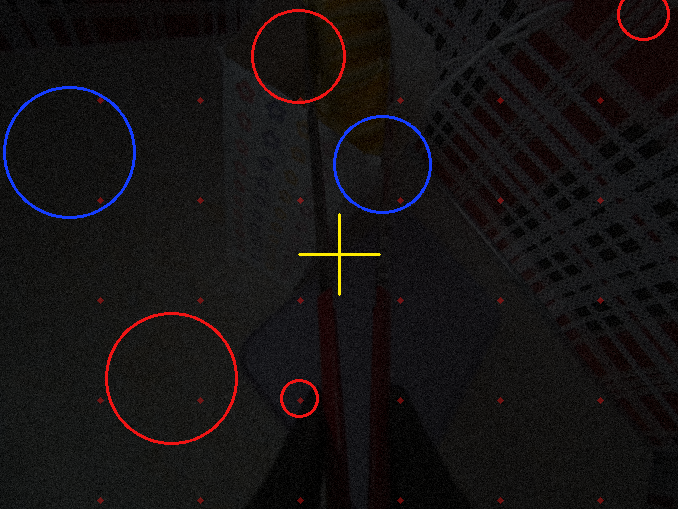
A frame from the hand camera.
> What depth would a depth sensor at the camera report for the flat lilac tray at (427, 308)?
Around 468 mm.
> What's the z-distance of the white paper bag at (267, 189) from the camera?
It's roughly 261 mm from the lens.
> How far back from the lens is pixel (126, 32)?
That's 567 mm.
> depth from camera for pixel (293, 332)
Around 392 mm.
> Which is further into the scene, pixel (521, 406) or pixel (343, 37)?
I think pixel (521, 406).
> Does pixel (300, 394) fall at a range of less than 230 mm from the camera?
No
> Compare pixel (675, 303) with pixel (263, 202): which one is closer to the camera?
Pixel (263, 202) is nearer the lens.
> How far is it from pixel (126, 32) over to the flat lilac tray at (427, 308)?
744 mm or so.
